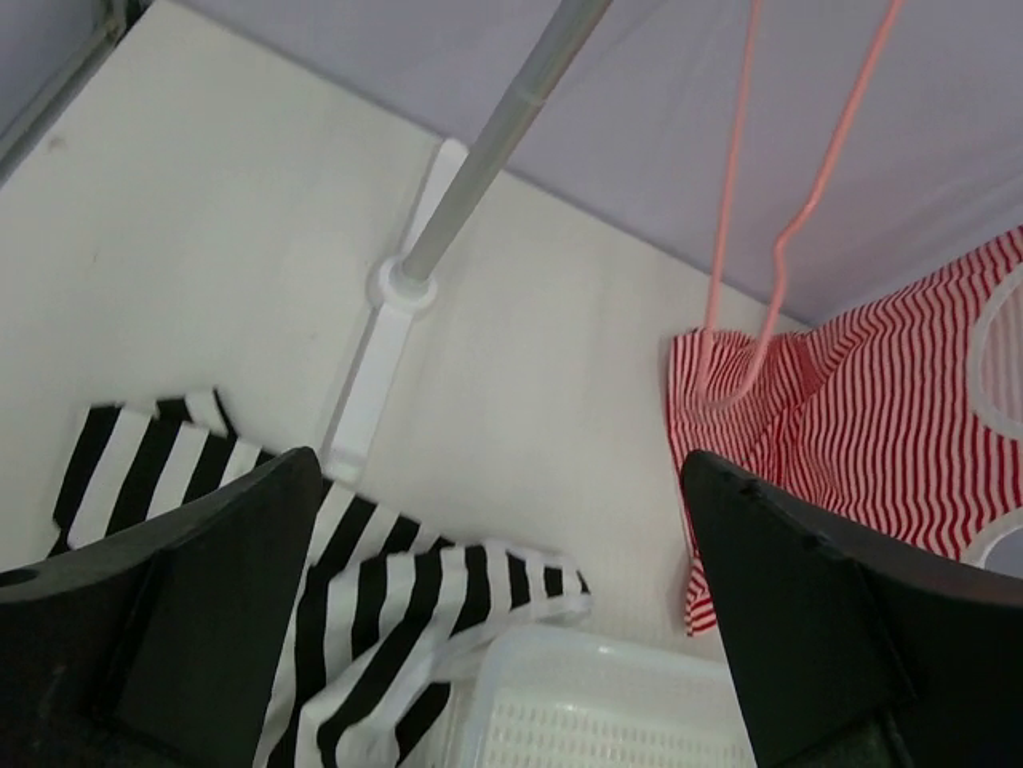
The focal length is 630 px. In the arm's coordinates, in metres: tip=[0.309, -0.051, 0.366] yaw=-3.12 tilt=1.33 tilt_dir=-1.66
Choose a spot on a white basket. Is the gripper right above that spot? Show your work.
White basket: pixel (566, 700)
Where the gripper would land: (310, 602)
Gap right in the picture ≈ 0.210 m
Gap up in the picture ≈ -0.061 m
Picture right, in the arm's axes = (cos(yaw), sin(yaw)) = (cos(-3.12), sin(-3.12)) = (-1.000, -0.022)
Picture up, in the arm's axes = (-sin(yaw), cos(yaw)) = (0.022, -1.000)
Move = gap right × picture right + gap up × picture up = 0.210 × (-1.000, -0.022) + (-0.061) × (0.022, -1.000) = (-0.211, 0.056) m
Target = tip + move = (0.309, -0.051) + (-0.211, 0.056) = (0.098, 0.005) m
Distance to move = √((-0.211)² + 0.056²) = 0.218 m
Lined up (within 0.02 m)? 0.218 ≥ 0.02, so no
